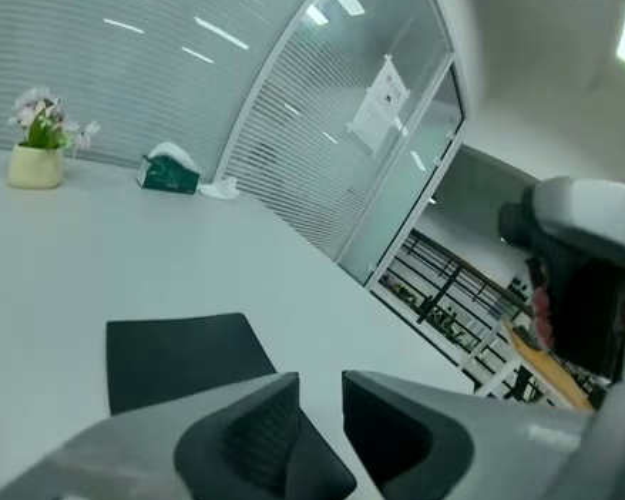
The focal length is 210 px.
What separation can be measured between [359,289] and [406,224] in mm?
1804

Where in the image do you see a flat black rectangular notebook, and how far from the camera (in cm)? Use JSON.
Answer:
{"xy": [187, 356], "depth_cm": 16.9}

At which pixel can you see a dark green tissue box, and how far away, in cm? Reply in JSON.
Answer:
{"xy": [168, 171], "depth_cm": 47.7}

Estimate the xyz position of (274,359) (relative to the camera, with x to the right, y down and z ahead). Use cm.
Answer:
(-4.3, 12.2, 22.0)

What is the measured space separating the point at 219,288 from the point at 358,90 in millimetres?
1070

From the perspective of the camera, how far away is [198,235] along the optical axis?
0.385m

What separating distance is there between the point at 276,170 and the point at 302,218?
0.326 metres

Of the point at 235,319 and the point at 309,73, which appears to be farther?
the point at 309,73

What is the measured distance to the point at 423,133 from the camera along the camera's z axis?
1.442 meters

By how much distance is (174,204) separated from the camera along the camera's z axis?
0.454 m

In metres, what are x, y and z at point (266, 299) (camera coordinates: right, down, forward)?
(-0.069, 0.075, 0.315)

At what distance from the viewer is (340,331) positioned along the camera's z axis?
1.076 feet

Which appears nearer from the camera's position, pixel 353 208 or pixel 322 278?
pixel 322 278

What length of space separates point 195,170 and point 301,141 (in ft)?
1.688

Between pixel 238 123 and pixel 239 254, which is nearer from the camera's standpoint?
pixel 239 254

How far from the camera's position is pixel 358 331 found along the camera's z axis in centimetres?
34.9

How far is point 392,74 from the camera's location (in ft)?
3.046

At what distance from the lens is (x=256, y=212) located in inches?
27.06

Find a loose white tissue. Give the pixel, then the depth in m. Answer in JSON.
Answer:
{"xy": [221, 190], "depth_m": 0.656}

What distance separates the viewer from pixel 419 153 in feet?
5.123
